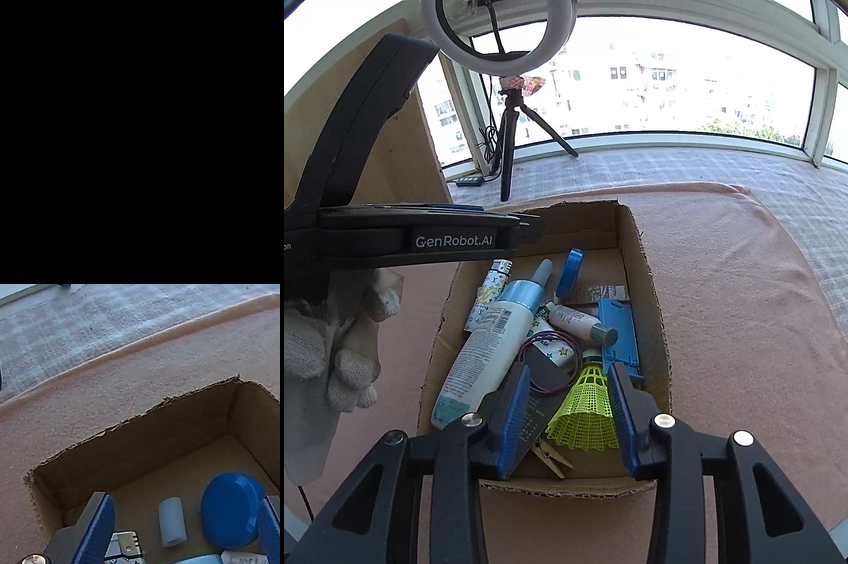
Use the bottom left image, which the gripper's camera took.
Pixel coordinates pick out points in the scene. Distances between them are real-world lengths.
The distance of the point at 123,417 from the point at 13,424 is about 10 centimetres.
From the look of it, the point at 125,379 is 31 centimetres from the camera.
Depth comparison of the point at 182,510 and the point at 182,344: the farther is the point at 182,344.
